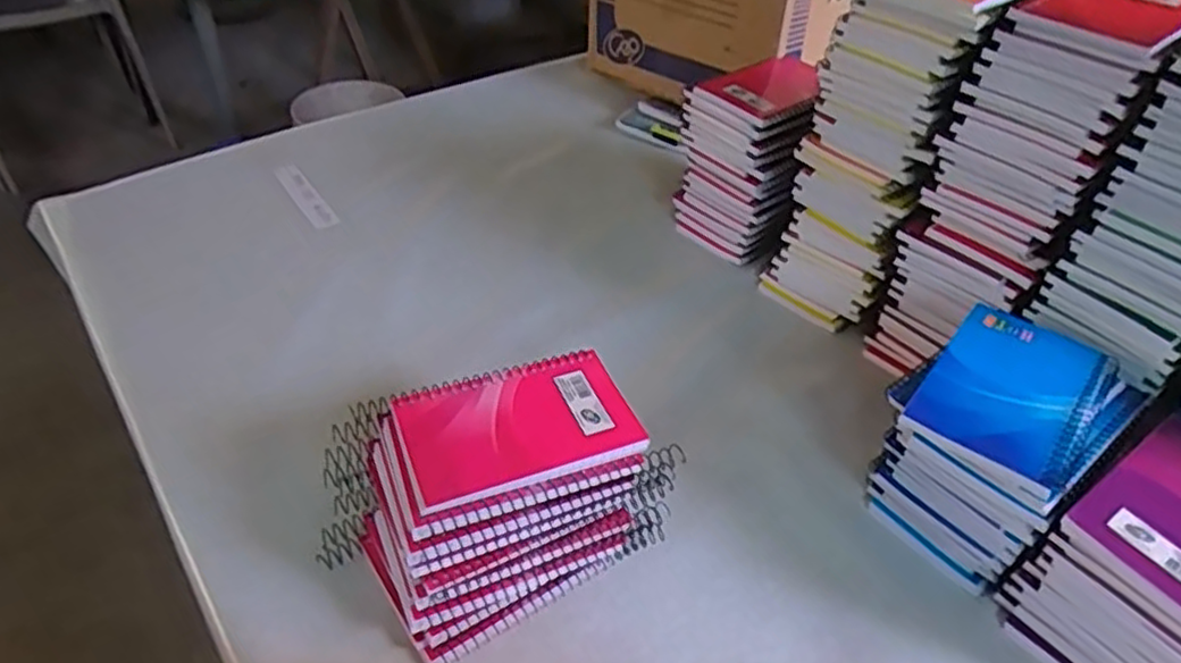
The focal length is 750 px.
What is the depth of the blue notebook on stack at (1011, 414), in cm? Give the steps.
Opposite edges: (934, 360), (1079, 449)
Real span ≈ 10.0 cm
Span in pixels = sqrt((1079 - 934)^2 + (449 - 360)^2) = 170 px
Depth = focal length * real span / span in pixels = 750 * 10.0 / 170 = 44.1 cm
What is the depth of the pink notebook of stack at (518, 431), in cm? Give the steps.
Opposite edges: (404, 459), (624, 396)
Real span ≈ 13.2 cm
Span in pixels = sqrt((624 - 404)^2 + (459 - 396)^2) = 229 px
Depth = focal length * real span / span in pixels = 750 * 13.2 / 229 = 43.2 cm
